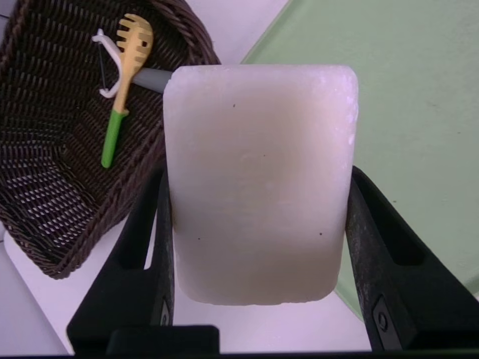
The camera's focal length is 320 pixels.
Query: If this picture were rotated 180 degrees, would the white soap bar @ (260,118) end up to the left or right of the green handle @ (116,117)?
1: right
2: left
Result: 2: left
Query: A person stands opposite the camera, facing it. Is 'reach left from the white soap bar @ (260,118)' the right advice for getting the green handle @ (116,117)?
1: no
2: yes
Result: 1: no
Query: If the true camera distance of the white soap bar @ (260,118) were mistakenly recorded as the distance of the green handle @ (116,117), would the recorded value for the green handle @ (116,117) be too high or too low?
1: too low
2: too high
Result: 1: too low
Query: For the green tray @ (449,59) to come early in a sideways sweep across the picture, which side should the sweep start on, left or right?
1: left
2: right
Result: 2: right
